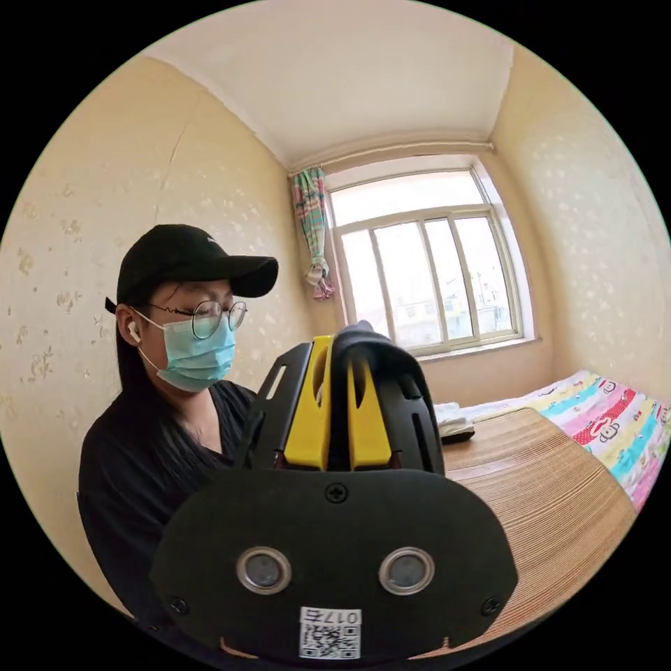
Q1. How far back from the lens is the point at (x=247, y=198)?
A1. 1.07 metres

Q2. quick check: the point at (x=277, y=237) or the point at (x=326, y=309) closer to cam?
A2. The point at (x=277, y=237)

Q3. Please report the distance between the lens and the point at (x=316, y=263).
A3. 1.60 metres

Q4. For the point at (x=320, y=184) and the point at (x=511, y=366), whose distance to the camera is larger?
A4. The point at (x=320, y=184)

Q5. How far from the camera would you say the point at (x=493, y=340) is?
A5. 1.49 metres

